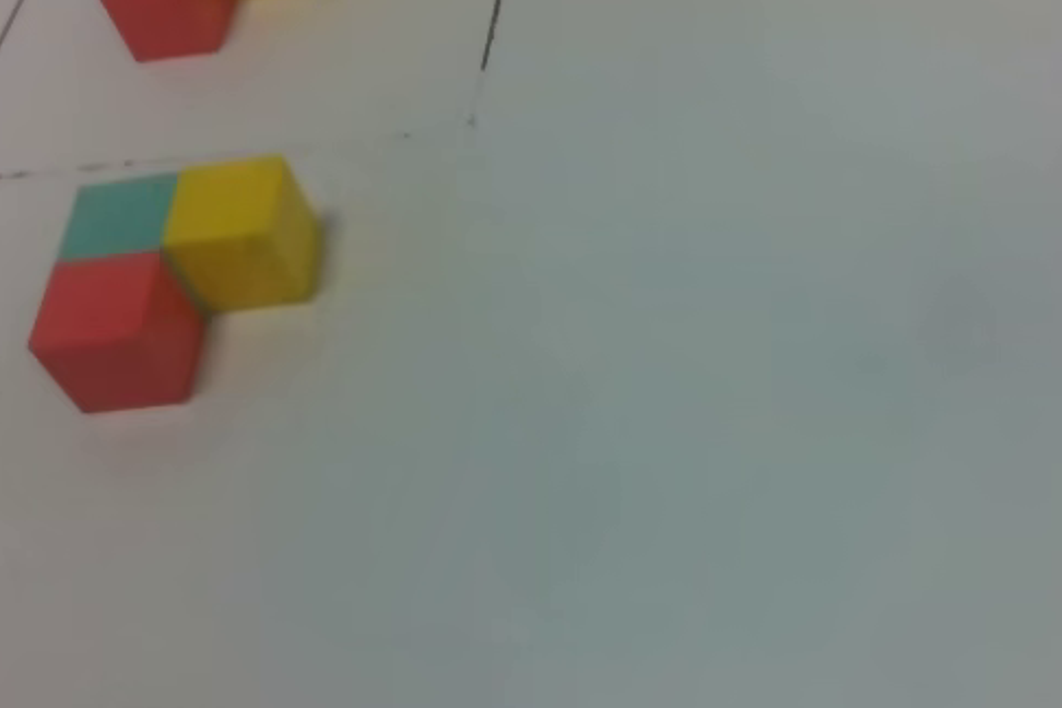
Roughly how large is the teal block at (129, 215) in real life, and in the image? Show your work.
Physical size ~ 3.9 cm
Opposite edges: (68, 224), (170, 210)
Size in the image = sqrt((170 - 68)**2 + (224 - 210)**2) = 103 px
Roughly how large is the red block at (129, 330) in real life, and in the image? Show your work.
Physical size ~ 6.1 cm
Opposite edges: (31, 342), (204, 322)
Size in the image = sqrt((204 - 31)**2 + (342 - 322)**2) = 174 px
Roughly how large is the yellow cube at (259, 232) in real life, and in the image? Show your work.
Physical size ~ 5.9 cm
Opposite edges: (164, 245), (318, 225)
Size in the image = sqrt((318 - 164)**2 + (245 - 225)**2) = 155 px
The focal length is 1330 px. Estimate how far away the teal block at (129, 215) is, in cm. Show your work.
Depth = focal length * physical size / size in the image = 1330 * 3.9 / 103 = 50.4 cm
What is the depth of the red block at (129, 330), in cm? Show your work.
Depth = focal length * physical size / size in the image = 1330 * 6.1 / 174 = 46.6 cm
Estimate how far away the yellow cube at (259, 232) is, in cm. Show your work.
Depth = focal length * physical size / size in the image = 1330 * 5.9 / 155 = 50.6 cm
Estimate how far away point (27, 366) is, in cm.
50.8
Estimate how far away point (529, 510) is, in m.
0.434
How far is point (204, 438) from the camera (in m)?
0.474
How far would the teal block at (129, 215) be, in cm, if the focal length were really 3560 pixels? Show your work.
Depth = focal length * physical size / size in the image = 3560 * 3.9 / 103 = 134.8 cm
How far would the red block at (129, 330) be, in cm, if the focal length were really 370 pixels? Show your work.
Depth = focal length * physical size / size in the image = 370 * 6.1 / 174 = 13.0 cm
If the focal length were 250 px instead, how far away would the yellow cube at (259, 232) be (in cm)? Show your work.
Depth = focal length * physical size / size in the image = 250 * 5.9 / 155 = 9.5 cm
